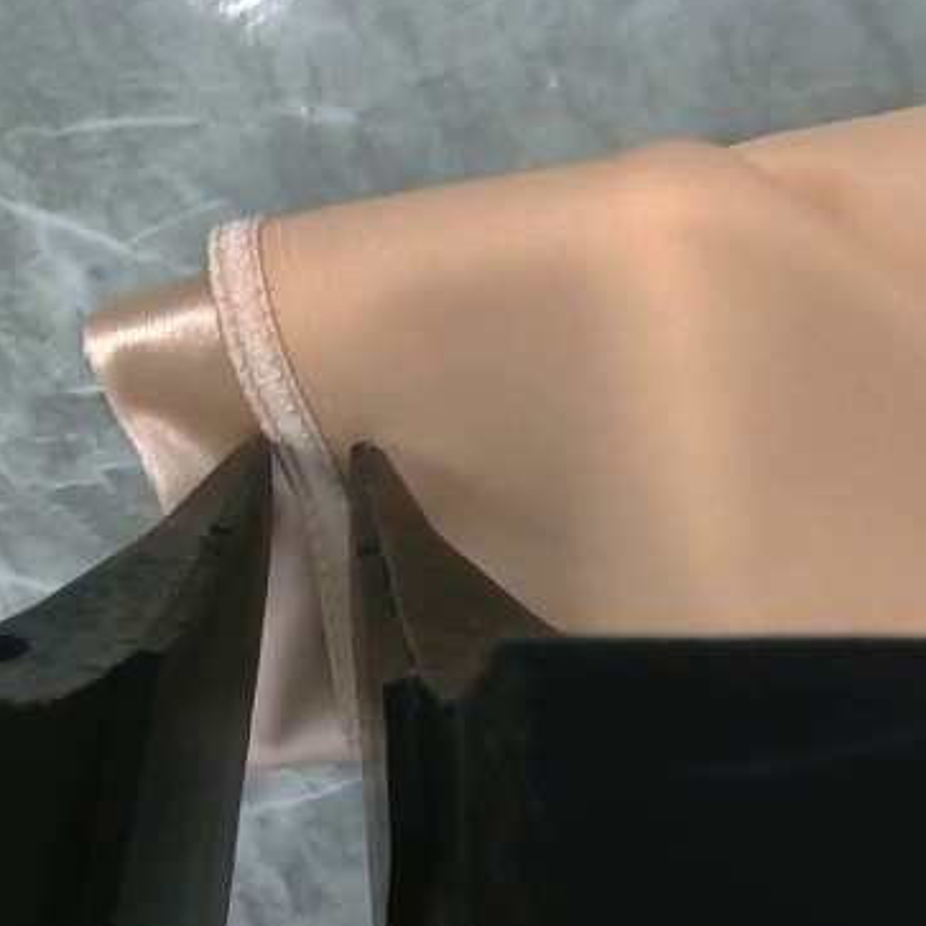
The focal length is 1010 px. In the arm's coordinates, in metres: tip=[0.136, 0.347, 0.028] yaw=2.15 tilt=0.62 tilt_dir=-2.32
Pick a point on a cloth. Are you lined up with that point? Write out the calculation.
Cloth: at (784, 383)
Going straight down, the gripper lands at: (304, 471)
Gap right in the image ≈ 0.065 m
Gap up in the image ≈ 0.019 m
Image right, in the arm's axes = (cos(yaw), sin(yaw)) = (cos(2.15), sin(2.15)) = (-0.547, 0.837)
Image up, in the arm's axes = (-sin(yaw), cos(yaw)) = (-0.837, -0.547)
Move = gap right × image right + gap up × image up = 0.065 × (-0.547, 0.837) + 0.019 × (-0.837, -0.547) = (-0.051, 0.044) m
Goal = tip + move = (0.136, 0.347) + (-0.051, 0.044) = (0.085, 0.391) m
Length of the move = √((-0.051)² + 0.044²) = 0.067 m
Lined up (within 0.02 m)? 0.067 ≥ 0.02, so no
